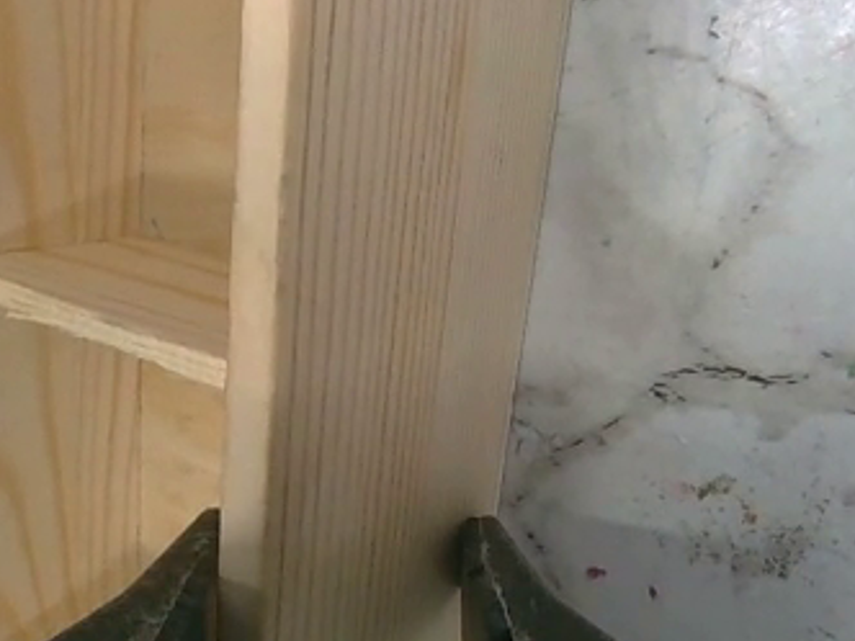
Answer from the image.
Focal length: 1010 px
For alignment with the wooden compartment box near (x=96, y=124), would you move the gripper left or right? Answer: left
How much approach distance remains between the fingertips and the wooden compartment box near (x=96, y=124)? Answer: 5.5 centimetres
